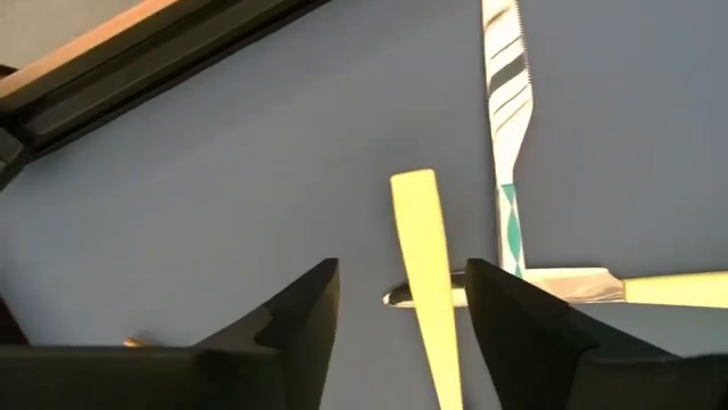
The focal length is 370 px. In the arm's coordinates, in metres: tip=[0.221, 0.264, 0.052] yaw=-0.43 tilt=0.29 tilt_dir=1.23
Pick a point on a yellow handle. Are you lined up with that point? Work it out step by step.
Yellow handle: pixel (415, 198)
Going straight down, the gripper lands at: (394, 243)
Gap right in the image ≈ 0.008 m
Gap up in the image ≈ 0.020 m
Image right, in the arm's axes = (cos(yaw), sin(yaw)) = (cos(-0.43), sin(-0.43)) = (0.909, -0.417)
Image up, in the arm's axes = (-sin(yaw), cos(yaw)) = (0.417, 0.909)
Move = gap right × image right + gap up × image up = 0.008 × (0.909, -0.417) + 0.020 × (0.417, 0.909) = (0.016, 0.015) m
Target = tip + move = (0.221, 0.264) + (0.016, 0.015) = (0.237, 0.279) m
Length of the move = √(0.016² + 0.015²) = 0.022 m
Lined up (within 0.02 m)? 0.022 ≥ 0.02, so no
